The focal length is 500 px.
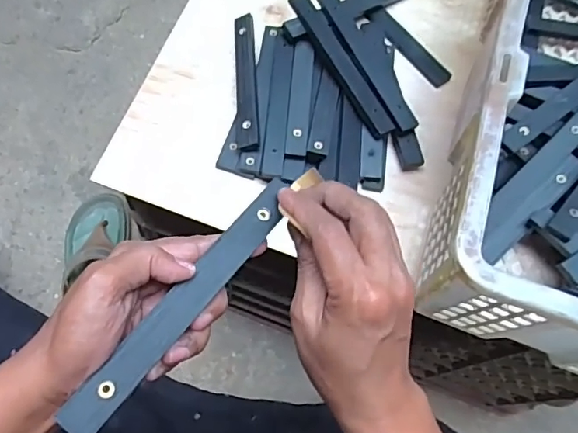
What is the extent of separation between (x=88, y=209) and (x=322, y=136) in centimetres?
45.8

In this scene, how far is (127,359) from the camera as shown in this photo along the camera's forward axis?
24.7 cm

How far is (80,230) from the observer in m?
0.76

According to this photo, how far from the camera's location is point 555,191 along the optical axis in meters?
0.46

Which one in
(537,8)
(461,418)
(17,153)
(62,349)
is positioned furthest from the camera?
(17,153)

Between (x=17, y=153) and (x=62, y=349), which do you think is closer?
(x=62, y=349)

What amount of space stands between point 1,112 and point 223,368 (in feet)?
1.99

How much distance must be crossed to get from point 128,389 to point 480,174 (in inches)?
9.43

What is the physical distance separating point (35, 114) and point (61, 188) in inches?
6.50

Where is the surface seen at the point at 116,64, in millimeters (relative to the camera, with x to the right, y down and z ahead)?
(-326, -289, 903)

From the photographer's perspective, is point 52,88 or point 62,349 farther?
point 52,88

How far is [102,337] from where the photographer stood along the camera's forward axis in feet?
0.77

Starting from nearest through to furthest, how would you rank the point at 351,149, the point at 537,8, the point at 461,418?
the point at 351,149, the point at 537,8, the point at 461,418

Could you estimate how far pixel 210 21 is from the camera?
544 mm

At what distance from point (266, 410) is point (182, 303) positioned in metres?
0.33

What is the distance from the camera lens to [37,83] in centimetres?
88.2

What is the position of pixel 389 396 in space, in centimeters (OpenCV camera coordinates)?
(5.2, 9.5, 27.8)

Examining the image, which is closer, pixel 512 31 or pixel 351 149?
pixel 512 31

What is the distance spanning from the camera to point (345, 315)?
25.5cm

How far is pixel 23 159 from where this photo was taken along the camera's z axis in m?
0.82

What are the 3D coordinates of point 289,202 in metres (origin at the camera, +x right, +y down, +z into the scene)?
(-0.001, -0.008, 0.286)

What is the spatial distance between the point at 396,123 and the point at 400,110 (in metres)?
0.01

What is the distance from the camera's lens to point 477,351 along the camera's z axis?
564mm
